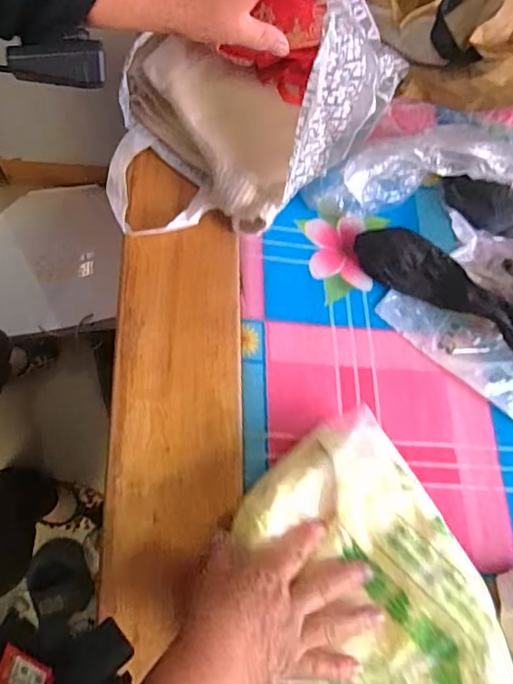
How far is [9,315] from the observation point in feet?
3.785

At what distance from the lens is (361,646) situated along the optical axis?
51.6cm

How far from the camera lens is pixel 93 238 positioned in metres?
1.247

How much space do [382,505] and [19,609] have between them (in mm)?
954

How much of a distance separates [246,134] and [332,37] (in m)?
0.154

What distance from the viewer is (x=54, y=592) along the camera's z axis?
1136 millimetres

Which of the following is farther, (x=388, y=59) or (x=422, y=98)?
(x=422, y=98)

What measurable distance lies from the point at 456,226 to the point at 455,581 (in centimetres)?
37.0

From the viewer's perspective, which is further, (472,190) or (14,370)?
(14,370)

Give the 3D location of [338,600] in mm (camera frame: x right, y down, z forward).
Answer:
(50, 186, 506)

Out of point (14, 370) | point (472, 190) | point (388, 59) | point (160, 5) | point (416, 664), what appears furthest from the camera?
point (14, 370)

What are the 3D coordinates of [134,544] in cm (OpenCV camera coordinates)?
(-12.4, 17.2, 53.8)

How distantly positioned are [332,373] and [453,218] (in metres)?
0.248

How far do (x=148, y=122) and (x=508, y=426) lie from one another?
0.516 m

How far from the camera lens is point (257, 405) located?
602mm

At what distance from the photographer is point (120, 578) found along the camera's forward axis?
1.729 ft

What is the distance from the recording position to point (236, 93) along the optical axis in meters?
0.549

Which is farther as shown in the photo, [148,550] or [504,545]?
[504,545]

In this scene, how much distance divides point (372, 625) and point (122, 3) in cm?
51.2

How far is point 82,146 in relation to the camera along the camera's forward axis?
112.4 centimetres

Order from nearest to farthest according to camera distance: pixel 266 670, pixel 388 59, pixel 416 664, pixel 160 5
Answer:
pixel 160 5
pixel 266 670
pixel 416 664
pixel 388 59

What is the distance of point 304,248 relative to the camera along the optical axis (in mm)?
643

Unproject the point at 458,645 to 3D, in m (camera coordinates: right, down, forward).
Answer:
(0.139, 0.214, 0.524)
